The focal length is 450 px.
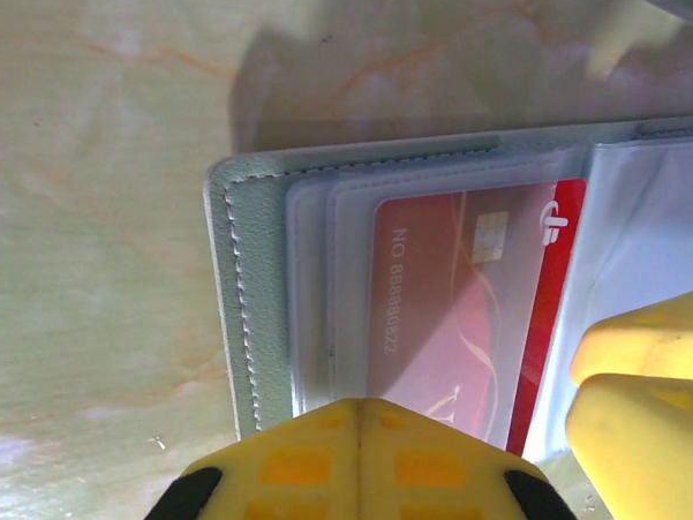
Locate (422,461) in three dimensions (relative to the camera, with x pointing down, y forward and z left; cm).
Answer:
(3.0, 6.8, -1.2)

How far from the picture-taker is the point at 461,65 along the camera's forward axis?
0.281 ft

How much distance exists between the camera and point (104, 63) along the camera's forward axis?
0.063 meters

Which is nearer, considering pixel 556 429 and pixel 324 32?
pixel 324 32

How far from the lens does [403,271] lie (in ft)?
0.298

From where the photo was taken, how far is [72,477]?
0.086 m

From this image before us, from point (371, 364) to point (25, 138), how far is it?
0.072 m

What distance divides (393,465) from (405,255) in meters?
0.039

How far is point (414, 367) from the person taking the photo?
0.102 meters

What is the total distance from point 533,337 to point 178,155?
0.095 m

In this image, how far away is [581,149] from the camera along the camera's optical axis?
0.102 metres

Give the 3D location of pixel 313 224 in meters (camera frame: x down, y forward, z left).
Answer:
(-0.006, 0.080, 0.006)

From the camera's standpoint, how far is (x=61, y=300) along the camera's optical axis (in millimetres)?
73

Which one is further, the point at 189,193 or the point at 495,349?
the point at 495,349

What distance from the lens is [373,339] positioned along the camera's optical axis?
0.094 meters

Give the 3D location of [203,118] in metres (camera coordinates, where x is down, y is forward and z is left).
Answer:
(-0.022, 0.071, 0.022)

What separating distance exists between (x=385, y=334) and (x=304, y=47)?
0.057m

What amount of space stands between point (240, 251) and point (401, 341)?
4.0 cm

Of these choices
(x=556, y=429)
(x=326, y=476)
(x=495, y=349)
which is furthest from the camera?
(x=556, y=429)

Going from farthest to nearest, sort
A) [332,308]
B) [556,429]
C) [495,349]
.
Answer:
[556,429]
[495,349]
[332,308]

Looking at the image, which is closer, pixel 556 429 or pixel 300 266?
pixel 300 266

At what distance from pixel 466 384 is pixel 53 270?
9.1 centimetres

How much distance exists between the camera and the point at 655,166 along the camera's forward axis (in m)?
0.113
